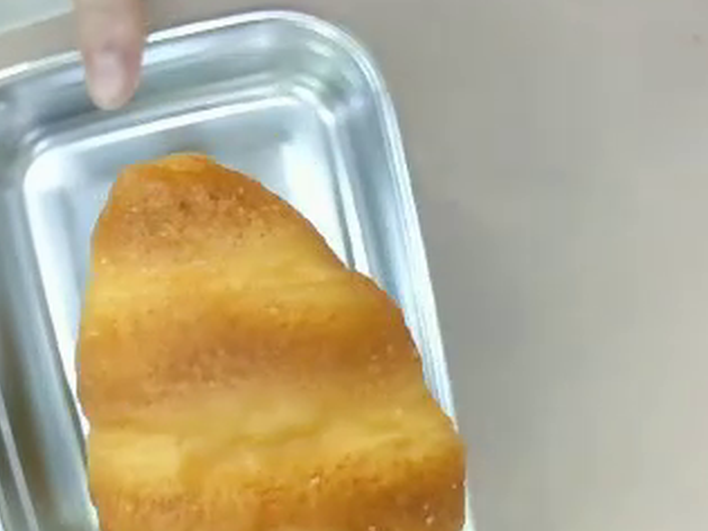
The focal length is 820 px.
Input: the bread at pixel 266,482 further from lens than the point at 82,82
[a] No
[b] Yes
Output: a
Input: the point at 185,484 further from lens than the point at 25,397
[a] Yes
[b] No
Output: b
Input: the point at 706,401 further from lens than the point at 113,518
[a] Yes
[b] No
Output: a
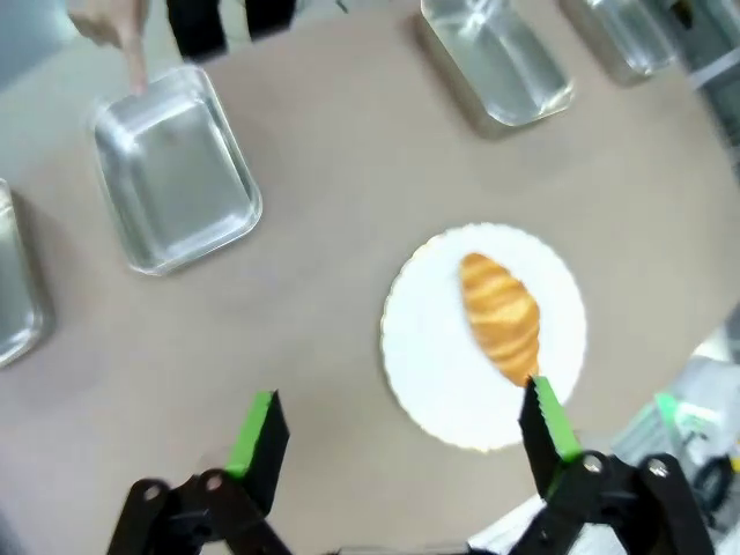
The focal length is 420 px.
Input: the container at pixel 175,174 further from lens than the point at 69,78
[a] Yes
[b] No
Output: b
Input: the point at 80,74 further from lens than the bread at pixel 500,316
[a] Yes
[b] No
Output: a
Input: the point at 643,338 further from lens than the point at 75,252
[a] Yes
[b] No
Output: a
